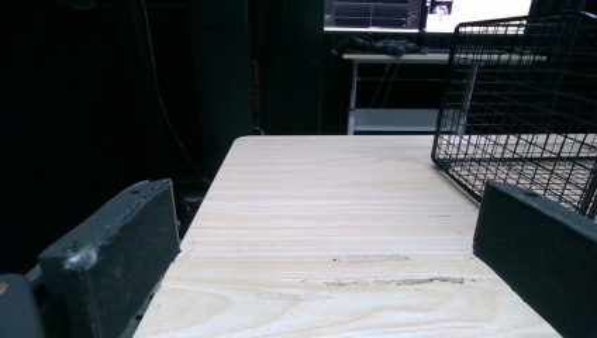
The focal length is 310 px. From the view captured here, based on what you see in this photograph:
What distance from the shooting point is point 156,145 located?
134.1 cm

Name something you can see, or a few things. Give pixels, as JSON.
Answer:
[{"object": "wire basket", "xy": [520, 111]}]

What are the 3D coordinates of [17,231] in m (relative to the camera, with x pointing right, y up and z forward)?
(-0.729, -0.162, 0.787)

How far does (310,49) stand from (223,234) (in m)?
1.47

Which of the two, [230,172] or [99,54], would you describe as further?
[99,54]

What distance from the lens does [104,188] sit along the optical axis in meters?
1.14

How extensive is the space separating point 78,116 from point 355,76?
1390mm

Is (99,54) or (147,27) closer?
(99,54)

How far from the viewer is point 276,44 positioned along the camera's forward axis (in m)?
1.56

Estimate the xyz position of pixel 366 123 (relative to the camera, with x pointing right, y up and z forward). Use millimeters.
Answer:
(449, 303, 2013)

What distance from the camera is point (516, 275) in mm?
71

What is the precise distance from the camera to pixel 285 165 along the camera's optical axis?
39.5 centimetres

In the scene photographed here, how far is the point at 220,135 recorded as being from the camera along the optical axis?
5.092 ft

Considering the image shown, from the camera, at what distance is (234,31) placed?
1.38 metres

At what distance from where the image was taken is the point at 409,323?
177 mm

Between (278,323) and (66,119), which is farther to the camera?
(66,119)

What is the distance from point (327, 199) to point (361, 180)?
0.06m

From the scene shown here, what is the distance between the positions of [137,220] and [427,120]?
7.008 ft
